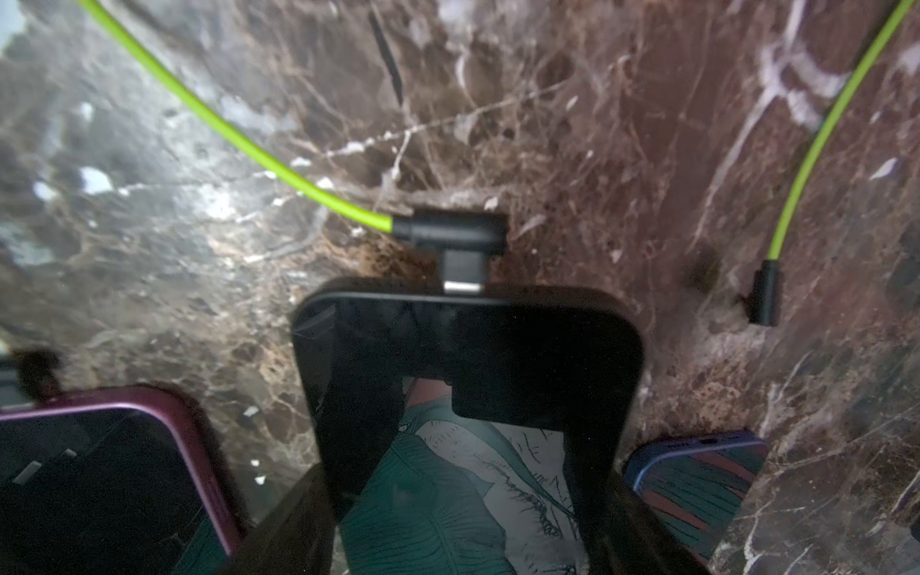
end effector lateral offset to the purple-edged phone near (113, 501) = Left by 4.2 inches
